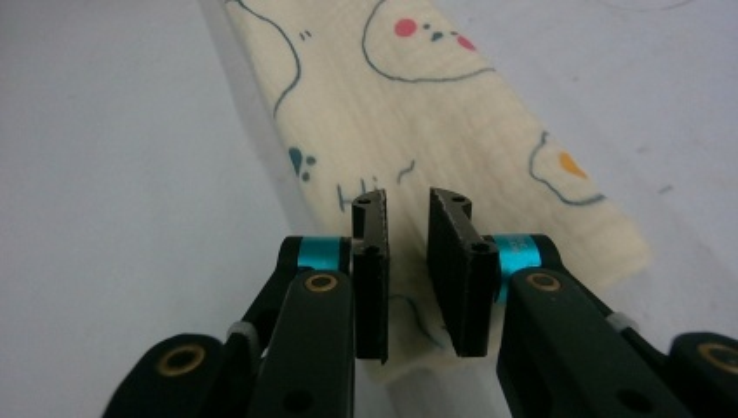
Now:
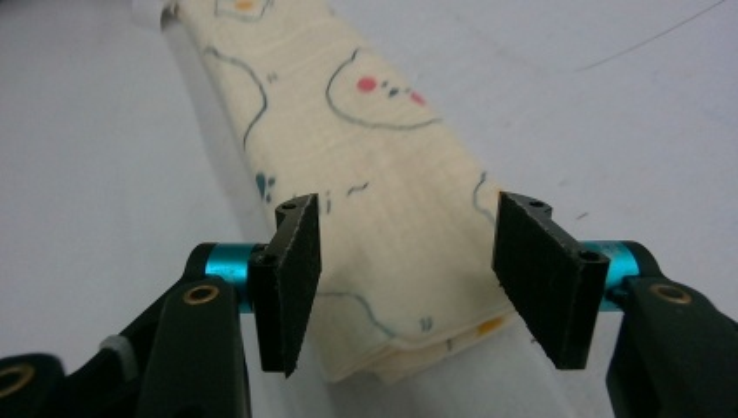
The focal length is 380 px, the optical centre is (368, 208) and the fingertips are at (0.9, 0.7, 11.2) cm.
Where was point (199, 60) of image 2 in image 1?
[221, 7]
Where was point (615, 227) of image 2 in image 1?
[702, 203]
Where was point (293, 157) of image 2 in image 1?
[332, 132]
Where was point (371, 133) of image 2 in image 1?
[412, 90]
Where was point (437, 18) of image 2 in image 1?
out of view
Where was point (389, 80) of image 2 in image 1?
[431, 22]
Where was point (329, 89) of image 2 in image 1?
[365, 40]
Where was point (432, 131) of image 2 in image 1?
[482, 82]
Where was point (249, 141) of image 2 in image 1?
[282, 111]
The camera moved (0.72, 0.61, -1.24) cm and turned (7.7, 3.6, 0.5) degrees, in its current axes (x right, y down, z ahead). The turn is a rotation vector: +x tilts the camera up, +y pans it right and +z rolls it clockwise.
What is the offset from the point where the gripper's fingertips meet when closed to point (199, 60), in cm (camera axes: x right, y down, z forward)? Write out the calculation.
Match in image 1: (221, 7)
Lens distortion: small
Without the rotation = (221, 7) rotated by (-7.7, -3.6, -0.5) degrees = (201, 65)
Parallax in y = 65 - 60 = 5 px, too small to triangulate
Estimated depth ≈ 20.9 cm
Right of the camera = (x - centre x) · depth / focal length = (199 - 368) · 20.9 / 380 = -9.3 cm
Down from the camera = (y - centre y) · depth / focal length = (60 - 208) · 20.9 / 380 = -8.1 cm
From the fingertips = (right, down, depth) - fingertips = (-9.3, -8.1, 20.9) - (0.9, 0.7, 11.2) = (-10.2, -8.8, 9.7) cm
Is that point where the fingertips would close? no
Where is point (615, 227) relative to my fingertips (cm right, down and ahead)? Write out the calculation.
Match in image 1: (702, 203)
Lens distortion: small
Without the rotation = (702, 203) rotated by (-7.7, -3.6, -0.5) degrees = (664, 251)
Parallax in x = 664 - 615 = 49 px
Pixels from centre = 664 - 368 = 296 px
Depth = (focal length · move right - pixels from centre · move ahead) / parallax = (380 · 0.72 - 296 · (-1.24)) / 49 = (273.6 - (-367.04)) / 49 = 640.64 / 49 = 13.1 cm
Right of the camera = (x - centre x) · depth / focal length = (615 - 368) · 13.1 / 380 = 8.5 cm
Down from the camera = (y - centre y) · depth / focal length = (227 - 208) · 13.1 / 380 = 0.7 cm
From the fingertips = (right, down, depth) - fingertips = (8.5, 0.7, 13.1) - (0.9, 0.7, 11.2) = (7.6, 0.0, 1.9) cm
Is that point where the fingertips would close? no
